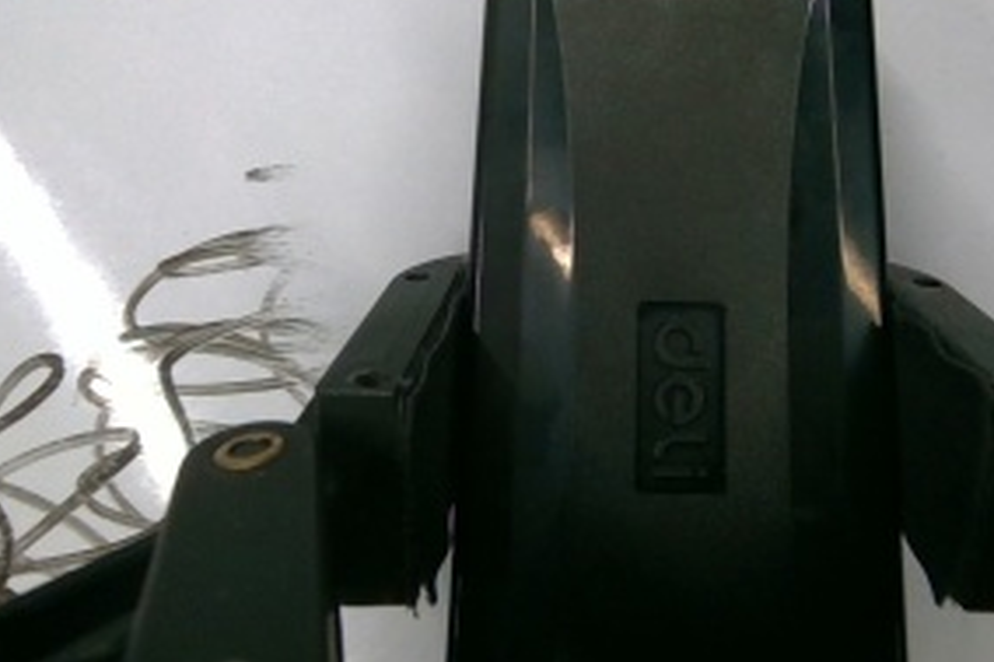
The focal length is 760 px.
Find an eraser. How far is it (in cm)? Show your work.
Pixel: (677, 309)
Edges: (474, 290), (880, 290)
Apparent span = 880 - 474 = 406 px
Physical span ~ 4.1 cm
Distance from the camera = focal length * physical span / apparent span = 760 * 4.1 / 406 = 7.7 cm
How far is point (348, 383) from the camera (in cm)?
6.4
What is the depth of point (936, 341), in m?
0.072
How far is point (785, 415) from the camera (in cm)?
7.3
